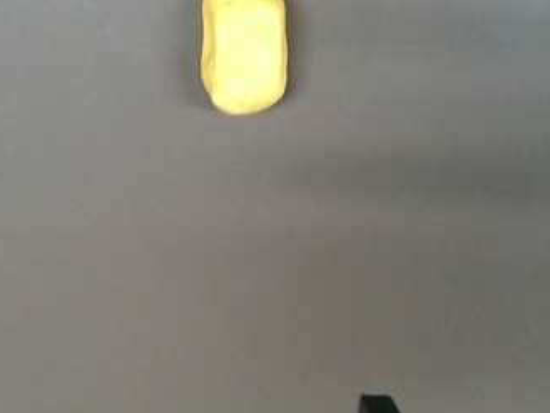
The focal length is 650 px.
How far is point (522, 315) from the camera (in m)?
0.510
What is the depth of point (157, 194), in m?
0.500
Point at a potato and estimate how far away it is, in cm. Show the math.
Location: (248, 42)
Edges: (201, 42), (288, 42)
Size in the image = 288 - 201 = 87 px
Actual size ≈ 5.6 cm
Distance from the camera = focal length × actual size / size in the image = 650 × 5.6 / 87 = 41.8 cm
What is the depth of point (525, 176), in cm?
47.3
